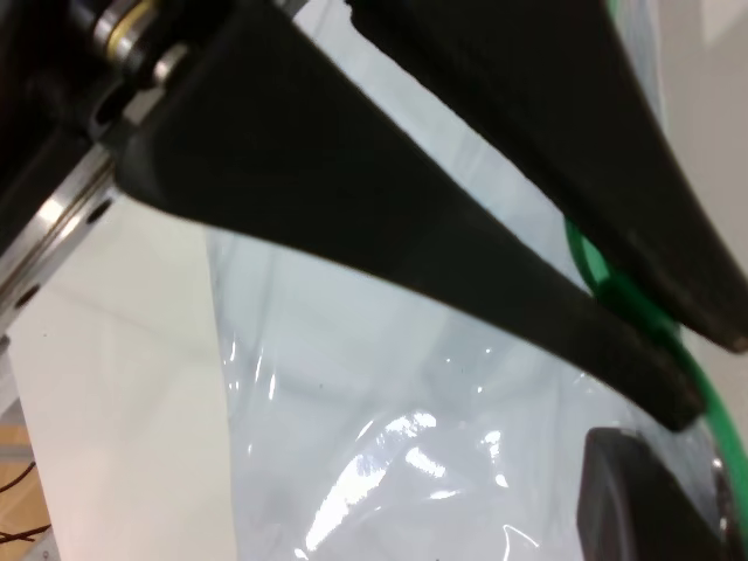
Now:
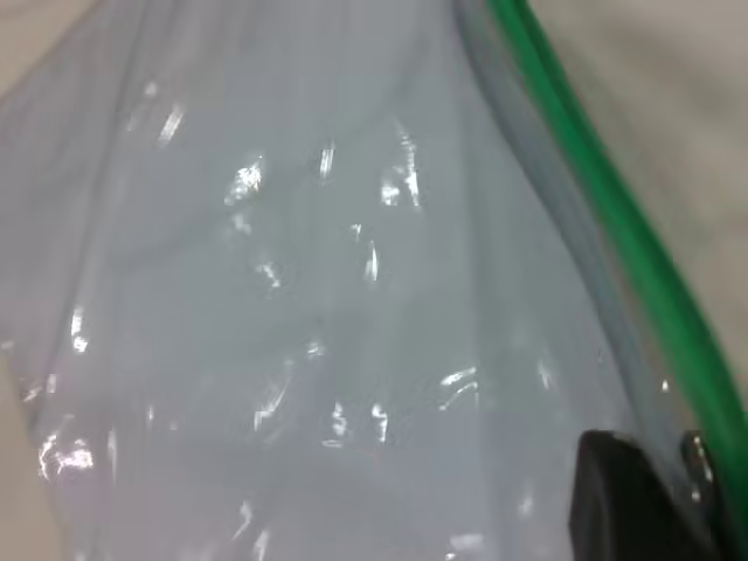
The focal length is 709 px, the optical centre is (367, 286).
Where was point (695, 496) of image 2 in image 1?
on the gripper
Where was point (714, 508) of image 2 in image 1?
on the gripper
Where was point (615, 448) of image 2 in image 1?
on the gripper
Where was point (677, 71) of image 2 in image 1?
out of view
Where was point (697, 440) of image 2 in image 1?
on the gripper
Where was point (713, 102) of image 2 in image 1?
out of view
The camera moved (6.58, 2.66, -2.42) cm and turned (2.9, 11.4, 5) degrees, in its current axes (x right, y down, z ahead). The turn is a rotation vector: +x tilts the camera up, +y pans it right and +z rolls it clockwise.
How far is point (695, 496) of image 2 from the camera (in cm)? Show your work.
Match in image 1: it moves with the camera, so can't triangulate
Depth ≈ 11.7 cm
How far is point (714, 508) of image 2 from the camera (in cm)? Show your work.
Match in image 1: it moves with the camera, so can't triangulate
Depth ≈ 11.1 cm
